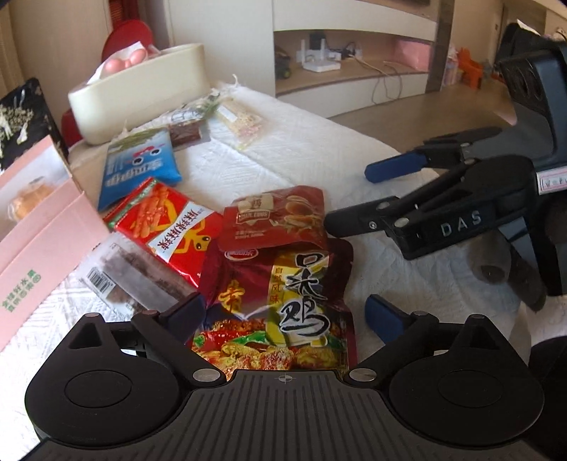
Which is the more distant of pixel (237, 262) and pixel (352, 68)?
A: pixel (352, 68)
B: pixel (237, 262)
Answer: A
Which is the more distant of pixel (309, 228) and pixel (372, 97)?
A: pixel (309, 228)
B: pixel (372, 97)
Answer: B
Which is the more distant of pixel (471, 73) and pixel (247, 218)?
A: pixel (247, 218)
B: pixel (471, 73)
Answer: B
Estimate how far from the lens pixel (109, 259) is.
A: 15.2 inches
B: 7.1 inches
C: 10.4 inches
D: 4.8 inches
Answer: B
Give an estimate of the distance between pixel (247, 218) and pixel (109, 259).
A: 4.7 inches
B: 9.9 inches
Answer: A
